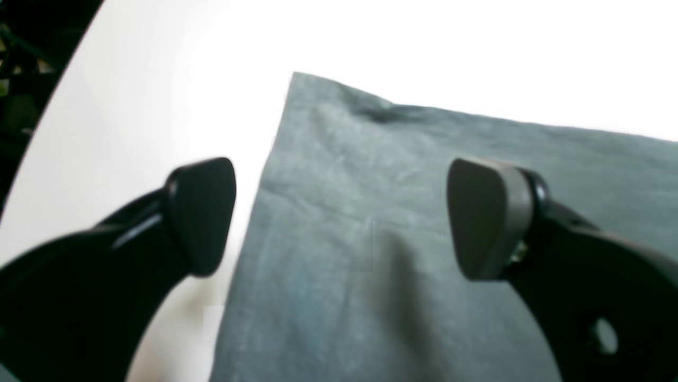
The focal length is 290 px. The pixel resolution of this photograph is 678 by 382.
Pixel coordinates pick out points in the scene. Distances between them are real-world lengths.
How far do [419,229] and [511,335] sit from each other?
0.257ft

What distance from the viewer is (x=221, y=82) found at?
21.3cm

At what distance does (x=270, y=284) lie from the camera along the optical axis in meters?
0.175

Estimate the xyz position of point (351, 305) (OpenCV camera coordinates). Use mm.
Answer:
(4, 66, 170)

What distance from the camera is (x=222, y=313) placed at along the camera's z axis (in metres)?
0.171

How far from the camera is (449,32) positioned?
0.220 meters

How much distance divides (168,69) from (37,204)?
12.7cm

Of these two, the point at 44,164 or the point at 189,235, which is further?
the point at 44,164

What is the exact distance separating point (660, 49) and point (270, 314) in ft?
1.099

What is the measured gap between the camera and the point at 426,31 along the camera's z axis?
0.221 metres

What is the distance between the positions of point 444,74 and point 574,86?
92mm

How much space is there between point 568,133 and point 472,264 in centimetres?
17.0

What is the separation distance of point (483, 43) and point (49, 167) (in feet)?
1.063

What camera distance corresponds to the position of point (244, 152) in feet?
0.649

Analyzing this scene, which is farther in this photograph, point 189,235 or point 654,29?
point 654,29

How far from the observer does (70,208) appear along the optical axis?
188 millimetres

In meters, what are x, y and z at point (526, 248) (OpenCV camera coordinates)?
(0.044, 0.013, 0.069)

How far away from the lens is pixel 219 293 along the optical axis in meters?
0.174

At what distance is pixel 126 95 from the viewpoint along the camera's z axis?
210 millimetres

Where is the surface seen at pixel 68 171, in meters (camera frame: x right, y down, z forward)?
(-0.189, -0.015, 0.195)

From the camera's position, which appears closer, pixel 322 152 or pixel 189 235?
pixel 189 235
